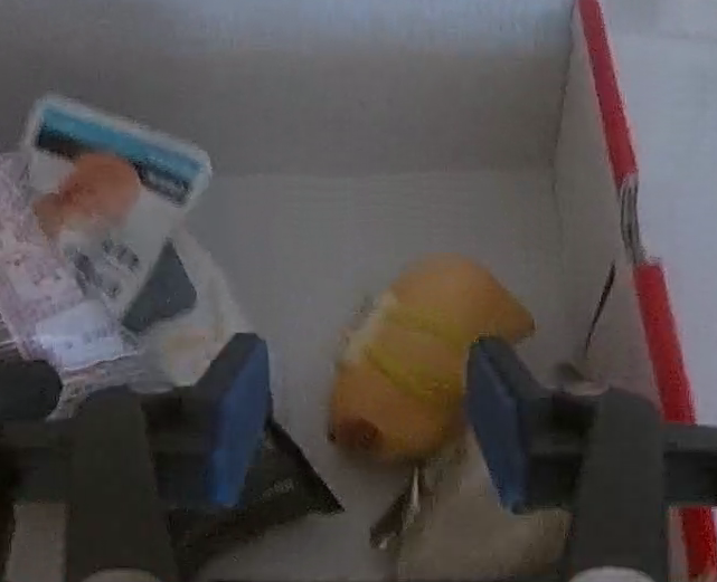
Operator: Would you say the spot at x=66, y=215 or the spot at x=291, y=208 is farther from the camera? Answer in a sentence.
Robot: The more distant is the spot at x=291, y=208.
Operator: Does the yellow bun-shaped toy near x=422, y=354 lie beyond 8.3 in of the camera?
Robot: Yep
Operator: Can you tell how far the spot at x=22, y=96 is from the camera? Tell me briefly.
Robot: Roughly 12.7 in from the viewpoint.
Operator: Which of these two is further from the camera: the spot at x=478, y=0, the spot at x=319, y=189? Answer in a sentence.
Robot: The spot at x=319, y=189 is further.
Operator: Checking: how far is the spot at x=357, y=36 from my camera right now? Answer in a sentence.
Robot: That's 11.7 in.
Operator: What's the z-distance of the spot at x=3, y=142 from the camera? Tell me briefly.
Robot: 13.7 in from the camera.
